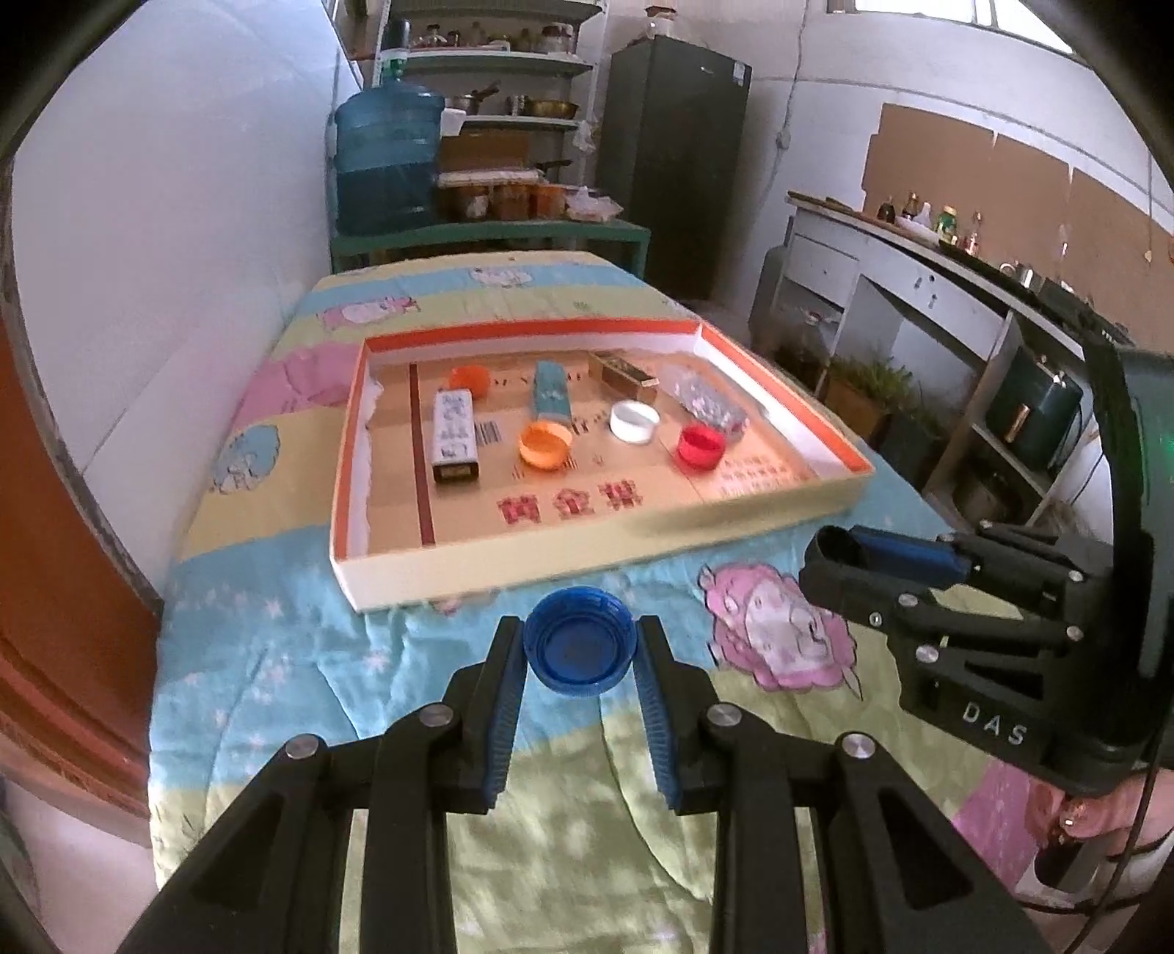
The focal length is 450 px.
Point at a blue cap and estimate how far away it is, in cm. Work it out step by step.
Position in the image: (580, 634)
Endpoints: (580, 586), (580, 696)
Size in pixels = 696 − 586 = 110 px
Actual size ≈ 3.0 cm
Depth = focal length × actual size / size in pixels = 450 × 3.0 / 110 = 12.3 cm
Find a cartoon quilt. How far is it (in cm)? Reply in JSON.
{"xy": [580, 859], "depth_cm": 11.4}
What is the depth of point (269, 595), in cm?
16.8
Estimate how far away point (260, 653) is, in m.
0.148
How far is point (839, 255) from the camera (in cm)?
106.6
